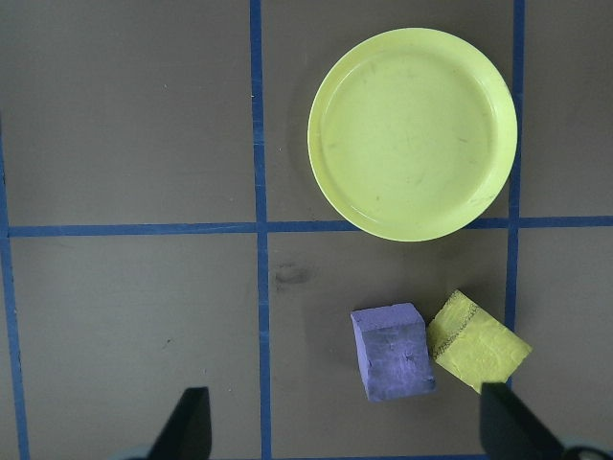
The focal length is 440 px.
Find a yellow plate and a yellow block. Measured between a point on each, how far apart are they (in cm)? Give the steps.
Yellow plate: at (412, 132), depth ≈ 40.4 cm
Yellow block: at (477, 342), depth ≈ 36.9 cm
Difference in the image plane ≈ 18.8 cm
Depth difference = 40.4 - 36.9 = 3.5 cm
Total distance = sqrt(difference in the image plane^2 + depth difference^2) = sqrt(18.8^2 + 3.5^2) = 19.1 cm
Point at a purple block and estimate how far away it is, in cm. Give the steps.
Pixel: (393, 351)
Edges: (385, 306), (400, 397)
Size in the image = sqrt((400 - 385)^2 + (397 - 306)^2) = 92 px
Actual size ≈ 8.1 cm
Distance from the camera = focal length * actual size / size in the image = 440 * 8.1 / 92 = 38.7 cm
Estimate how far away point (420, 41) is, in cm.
38.5
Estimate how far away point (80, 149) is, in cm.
40.6
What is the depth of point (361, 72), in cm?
39.7
